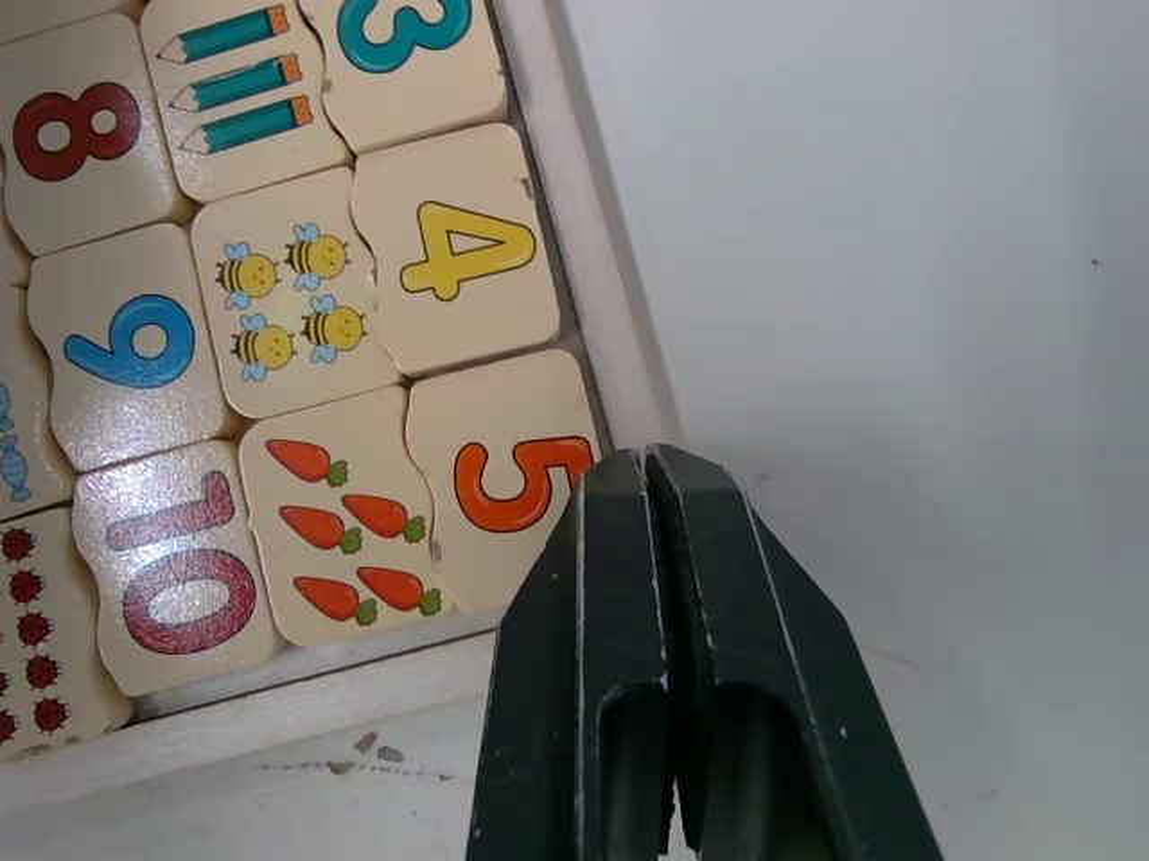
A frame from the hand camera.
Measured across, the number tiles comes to 26 mm.
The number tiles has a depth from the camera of 110 mm.
